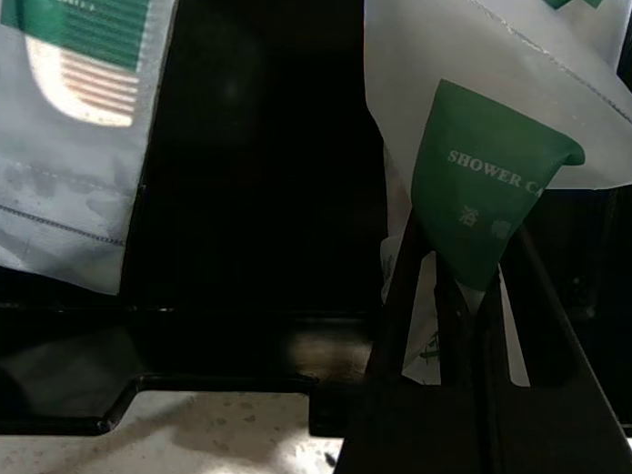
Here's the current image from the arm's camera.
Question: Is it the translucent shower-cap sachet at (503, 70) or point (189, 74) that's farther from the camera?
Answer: point (189, 74)

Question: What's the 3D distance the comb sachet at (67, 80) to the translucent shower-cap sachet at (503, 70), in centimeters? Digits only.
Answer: 10

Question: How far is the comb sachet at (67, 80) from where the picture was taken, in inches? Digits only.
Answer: 6

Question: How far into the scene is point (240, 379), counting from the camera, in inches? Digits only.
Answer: 6

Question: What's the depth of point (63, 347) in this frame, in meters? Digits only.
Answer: 0.16

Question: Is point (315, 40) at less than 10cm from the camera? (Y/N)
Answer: N

